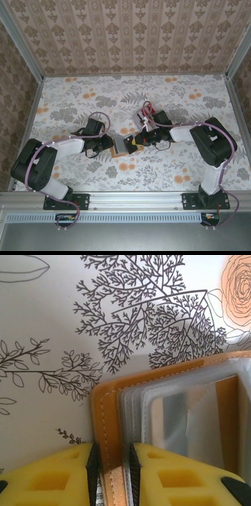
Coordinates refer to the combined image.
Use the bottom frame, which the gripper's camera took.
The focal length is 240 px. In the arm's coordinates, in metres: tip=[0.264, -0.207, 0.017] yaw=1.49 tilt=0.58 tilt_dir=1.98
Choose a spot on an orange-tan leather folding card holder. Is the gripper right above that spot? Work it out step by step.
Orange-tan leather folding card holder: pixel (155, 380)
Going straight down, the gripper lands at: (113, 453)
Offset right in the image ≈ 0.022 m
Offset up in the image ≈ 0.027 m
Image right, in the arm's axes = (cos(yaw), sin(yaw)) = (cos(1.49), sin(1.49)) = (0.081, 0.997)
Image up, in the arm's axes = (-sin(yaw), cos(yaw)) = (-0.997, 0.081)
Move = offset right · image right + offset up · image up = 0.022 · (0.081, 0.997) + 0.027 · (-0.997, 0.081) = (-0.025, 0.024) m
New position = tip + move = (0.264, -0.207) + (-0.025, 0.024) = (0.239, -0.183) m
Length of the move = √((-0.025)² + 0.024²) = 0.035 m
Lined up (within 0.02 m)? 0.035 ≥ 0.02, so no
